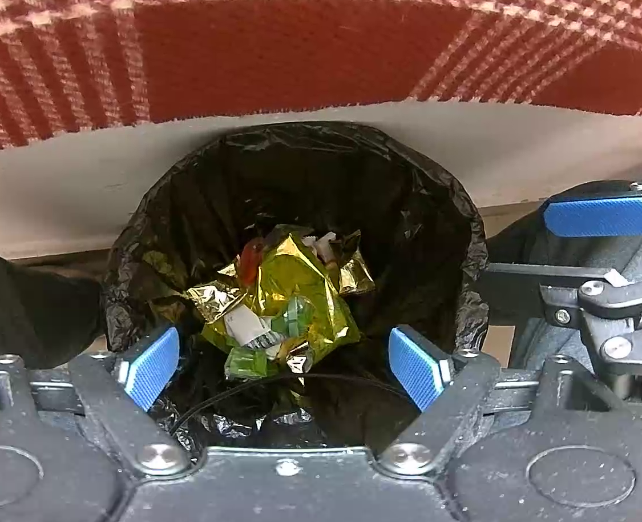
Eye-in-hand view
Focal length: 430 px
Need the closer of point column 264, row 195 and point column 211, row 149 to the camera. point column 211, row 149
Point to a black plastic bag. column 438, row 212
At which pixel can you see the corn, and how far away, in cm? not in view
